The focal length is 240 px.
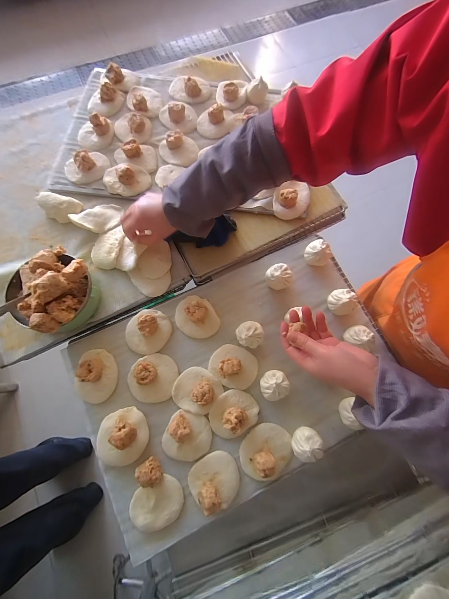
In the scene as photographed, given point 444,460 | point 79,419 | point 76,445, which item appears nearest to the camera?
point 444,460

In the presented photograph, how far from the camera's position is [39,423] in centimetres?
129.6

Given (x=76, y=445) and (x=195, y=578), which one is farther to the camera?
(x=76, y=445)

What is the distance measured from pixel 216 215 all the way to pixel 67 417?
1554 millimetres

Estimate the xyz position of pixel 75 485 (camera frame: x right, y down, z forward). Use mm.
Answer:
(-654, 816, 1054)

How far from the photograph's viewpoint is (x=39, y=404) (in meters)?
1.33

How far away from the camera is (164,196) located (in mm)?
426

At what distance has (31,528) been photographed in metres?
0.74

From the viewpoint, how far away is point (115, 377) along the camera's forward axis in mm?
461

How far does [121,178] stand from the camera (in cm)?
53.5

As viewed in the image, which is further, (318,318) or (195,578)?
(195,578)

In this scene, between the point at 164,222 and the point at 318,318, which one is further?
the point at 164,222

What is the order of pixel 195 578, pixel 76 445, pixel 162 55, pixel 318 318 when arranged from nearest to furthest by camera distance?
pixel 318 318, pixel 195 578, pixel 76 445, pixel 162 55

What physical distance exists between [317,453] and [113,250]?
21.51 inches

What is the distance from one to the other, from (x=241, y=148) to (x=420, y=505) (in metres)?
0.69

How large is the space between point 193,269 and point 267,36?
8.175 ft

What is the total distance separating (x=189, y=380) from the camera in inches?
18.30

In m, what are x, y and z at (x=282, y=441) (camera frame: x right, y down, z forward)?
(0.106, 0.261, 0.440)

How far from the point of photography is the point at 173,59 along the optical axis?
1.90m

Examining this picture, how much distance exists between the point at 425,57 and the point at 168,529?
2.235 feet

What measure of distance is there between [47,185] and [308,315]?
0.65m

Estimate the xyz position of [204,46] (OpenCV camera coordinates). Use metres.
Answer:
(-0.153, -1.974, 1.874)

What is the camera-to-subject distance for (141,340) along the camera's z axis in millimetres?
479
